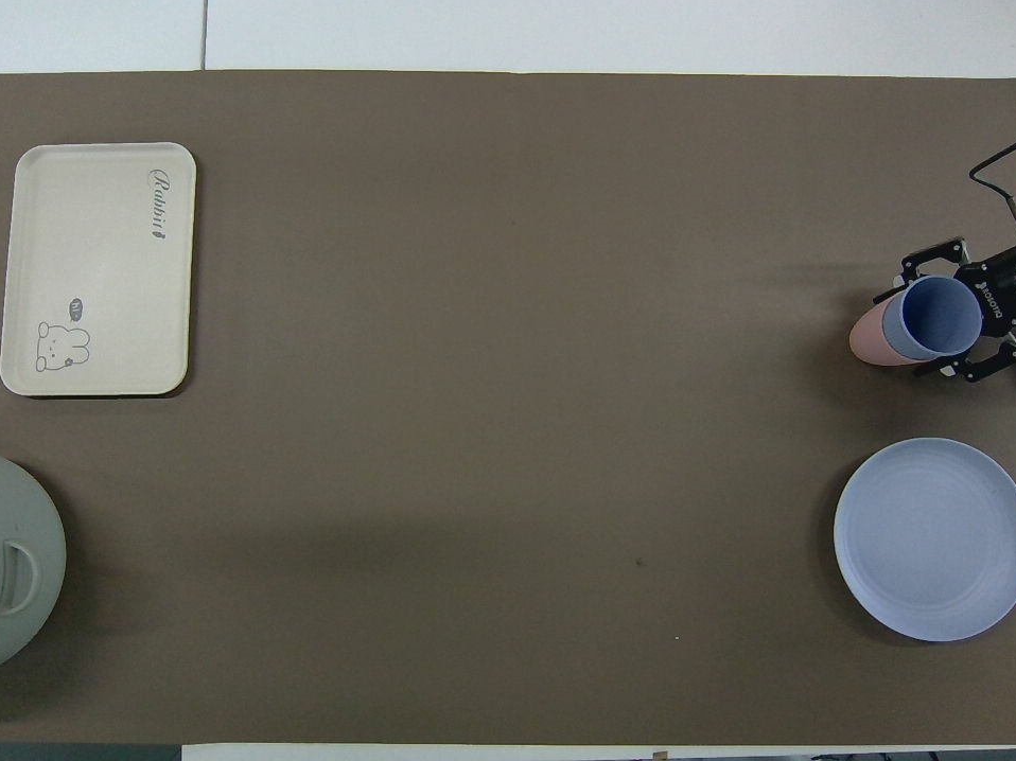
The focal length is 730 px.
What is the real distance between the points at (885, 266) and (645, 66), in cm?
38.2
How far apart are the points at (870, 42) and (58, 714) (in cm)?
124.8
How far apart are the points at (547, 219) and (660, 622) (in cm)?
49.1
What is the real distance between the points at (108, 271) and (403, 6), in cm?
48.9
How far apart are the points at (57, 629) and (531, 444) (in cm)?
57.4
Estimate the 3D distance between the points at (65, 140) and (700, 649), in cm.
96.8
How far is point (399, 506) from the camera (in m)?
0.842
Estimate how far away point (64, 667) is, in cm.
81.4
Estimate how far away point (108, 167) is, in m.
0.885
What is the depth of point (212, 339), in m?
0.858
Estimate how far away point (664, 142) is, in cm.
89.1
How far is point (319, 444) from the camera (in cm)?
85.2
